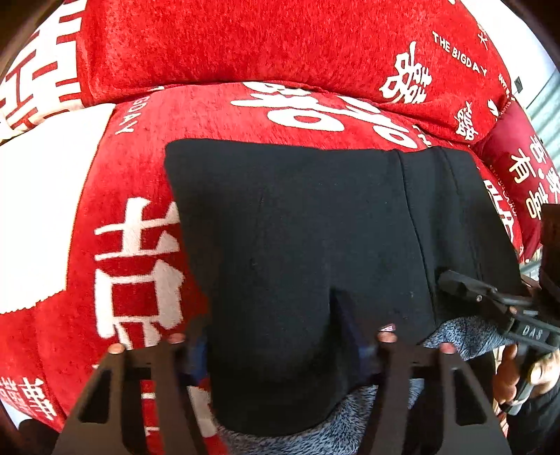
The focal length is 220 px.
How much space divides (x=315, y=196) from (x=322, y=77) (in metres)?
0.36

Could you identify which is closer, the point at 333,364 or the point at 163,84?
the point at 333,364

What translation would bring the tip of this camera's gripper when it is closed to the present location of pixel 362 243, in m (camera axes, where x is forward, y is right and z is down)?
(0.001, 0.052, -0.032)

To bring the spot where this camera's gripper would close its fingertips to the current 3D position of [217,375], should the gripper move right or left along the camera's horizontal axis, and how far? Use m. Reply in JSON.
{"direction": "left", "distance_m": 0.033}

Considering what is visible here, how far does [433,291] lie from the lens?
0.438 ft

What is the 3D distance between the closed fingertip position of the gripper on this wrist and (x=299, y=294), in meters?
0.03

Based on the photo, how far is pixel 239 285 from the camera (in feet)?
0.35

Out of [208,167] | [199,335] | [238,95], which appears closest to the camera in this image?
[199,335]

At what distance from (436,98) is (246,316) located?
26.92 inches

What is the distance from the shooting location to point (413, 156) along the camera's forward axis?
16.0 centimetres

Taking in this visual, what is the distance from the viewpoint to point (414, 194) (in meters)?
0.15

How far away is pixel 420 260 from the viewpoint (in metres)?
0.14

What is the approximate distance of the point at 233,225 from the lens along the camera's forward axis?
4.70 inches

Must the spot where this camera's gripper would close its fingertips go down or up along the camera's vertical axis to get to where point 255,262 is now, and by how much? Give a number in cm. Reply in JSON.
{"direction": "up", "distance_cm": 2.3}

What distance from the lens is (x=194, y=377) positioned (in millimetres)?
64

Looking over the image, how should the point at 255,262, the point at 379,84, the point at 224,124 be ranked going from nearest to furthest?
the point at 255,262 < the point at 224,124 < the point at 379,84

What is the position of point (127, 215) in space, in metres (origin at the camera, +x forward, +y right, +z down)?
(0.151, -0.132, -0.020)

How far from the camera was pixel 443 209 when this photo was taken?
146mm

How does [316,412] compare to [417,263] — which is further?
[417,263]

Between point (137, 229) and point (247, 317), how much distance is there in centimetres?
12.0

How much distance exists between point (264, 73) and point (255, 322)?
0.40 metres

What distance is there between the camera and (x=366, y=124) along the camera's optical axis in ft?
1.09

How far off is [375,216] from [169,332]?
16.2 centimetres

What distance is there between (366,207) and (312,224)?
0.05 metres

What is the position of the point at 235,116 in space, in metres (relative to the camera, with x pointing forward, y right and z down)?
(0.252, -0.061, -0.163)

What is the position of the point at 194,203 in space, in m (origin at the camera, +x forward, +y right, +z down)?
(0.131, -0.056, -0.023)

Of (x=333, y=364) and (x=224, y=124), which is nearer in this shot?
(x=333, y=364)
